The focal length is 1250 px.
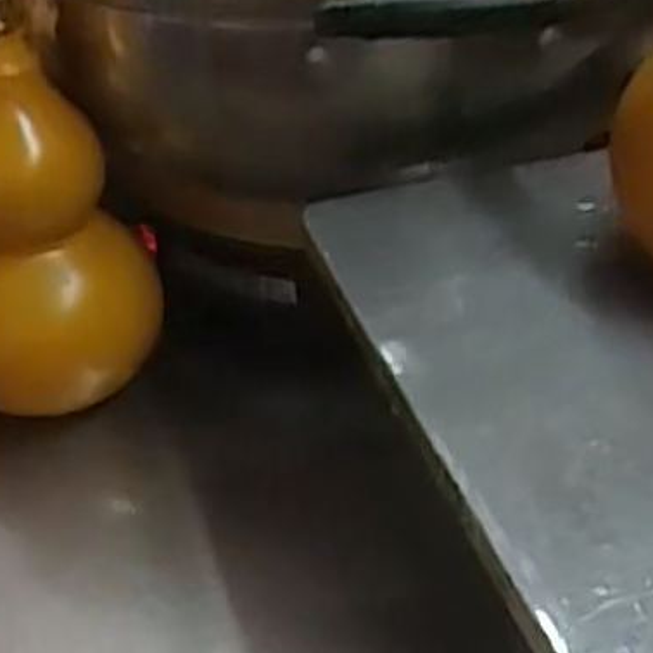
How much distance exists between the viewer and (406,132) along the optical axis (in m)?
0.473

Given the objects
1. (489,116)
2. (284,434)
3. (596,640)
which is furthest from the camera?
(284,434)

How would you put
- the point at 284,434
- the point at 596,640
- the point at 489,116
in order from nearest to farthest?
1. the point at 596,640
2. the point at 489,116
3. the point at 284,434

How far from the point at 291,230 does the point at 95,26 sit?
117mm

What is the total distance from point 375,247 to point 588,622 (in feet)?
0.564

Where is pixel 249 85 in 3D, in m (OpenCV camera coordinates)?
(-0.028, -0.086, 0.455)

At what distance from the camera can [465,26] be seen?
1.216ft

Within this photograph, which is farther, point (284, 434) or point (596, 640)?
point (284, 434)

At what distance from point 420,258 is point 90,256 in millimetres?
147

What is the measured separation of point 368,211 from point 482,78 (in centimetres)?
6.4

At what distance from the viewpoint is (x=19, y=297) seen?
0.508 m

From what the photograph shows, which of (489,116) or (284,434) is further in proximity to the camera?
(284,434)

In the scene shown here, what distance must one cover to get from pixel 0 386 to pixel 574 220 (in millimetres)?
264

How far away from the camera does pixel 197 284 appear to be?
0.580m

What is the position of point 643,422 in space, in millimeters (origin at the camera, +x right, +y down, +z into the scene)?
(89, 27, 350)

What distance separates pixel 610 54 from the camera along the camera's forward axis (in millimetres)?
477

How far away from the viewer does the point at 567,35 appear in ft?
1.471

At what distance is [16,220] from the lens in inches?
18.96

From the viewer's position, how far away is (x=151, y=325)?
1.666 ft

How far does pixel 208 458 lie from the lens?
56.0cm

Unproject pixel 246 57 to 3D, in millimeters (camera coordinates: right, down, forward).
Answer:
(-28, -93, 441)

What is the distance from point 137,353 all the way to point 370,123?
139 millimetres
